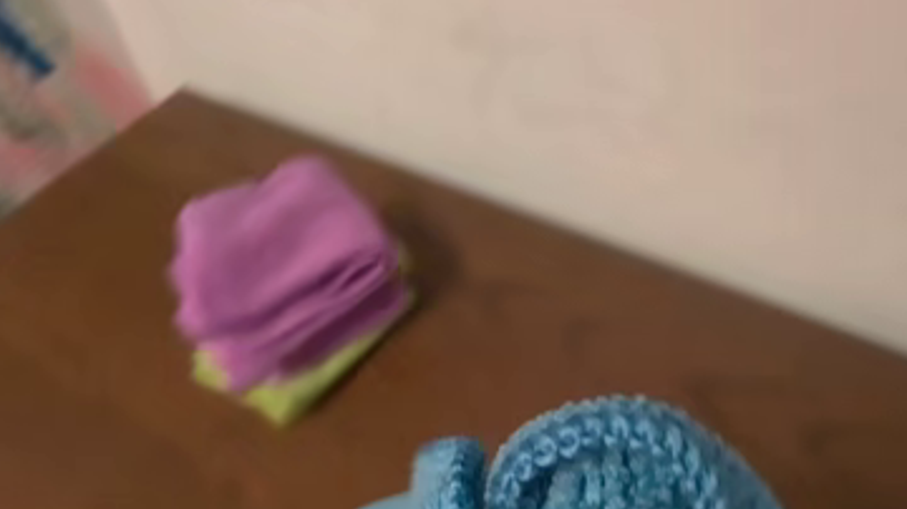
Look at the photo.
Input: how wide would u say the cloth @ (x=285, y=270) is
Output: 16.6 centimetres
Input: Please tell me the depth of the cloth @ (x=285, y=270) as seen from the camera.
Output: 61.9 centimetres
